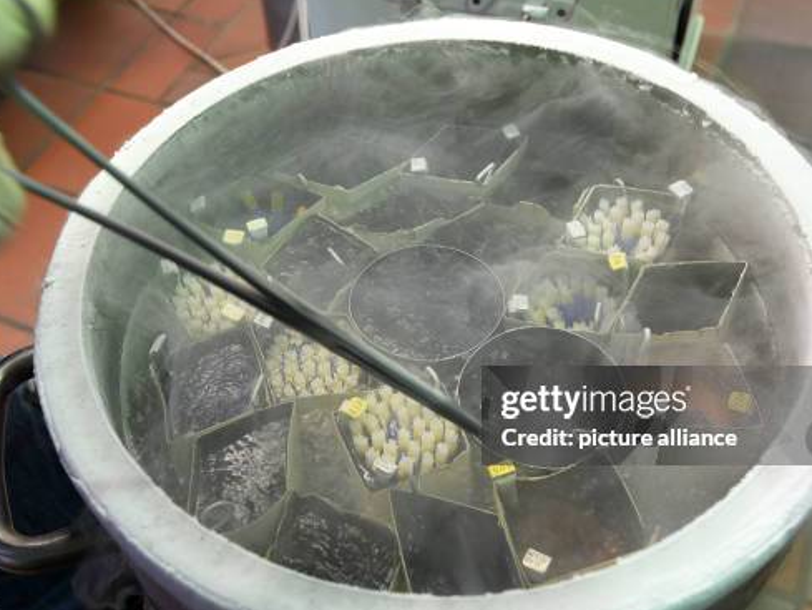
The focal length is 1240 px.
[request] Depth of the metal tongs from the viewer?
[reply] 76.4 cm
